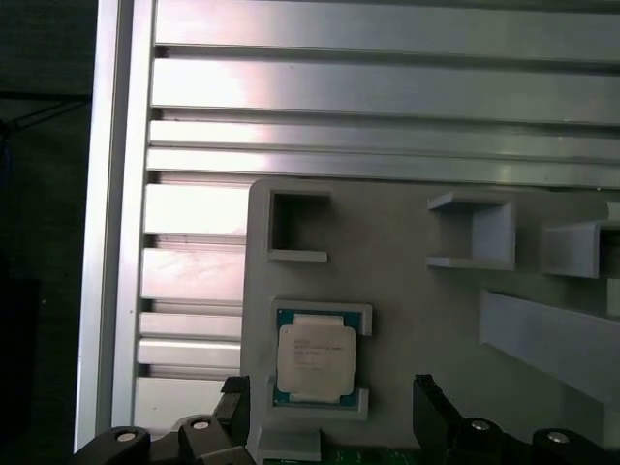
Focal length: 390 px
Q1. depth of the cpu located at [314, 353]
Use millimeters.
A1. 213 mm

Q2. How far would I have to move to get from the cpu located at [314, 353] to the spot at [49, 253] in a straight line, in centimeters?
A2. 115.2 cm

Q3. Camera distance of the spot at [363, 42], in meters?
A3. 0.240 m

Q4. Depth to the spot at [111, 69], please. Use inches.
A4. 9.4 in

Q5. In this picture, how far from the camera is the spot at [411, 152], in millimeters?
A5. 239 mm

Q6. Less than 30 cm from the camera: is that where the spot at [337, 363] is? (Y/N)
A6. Y

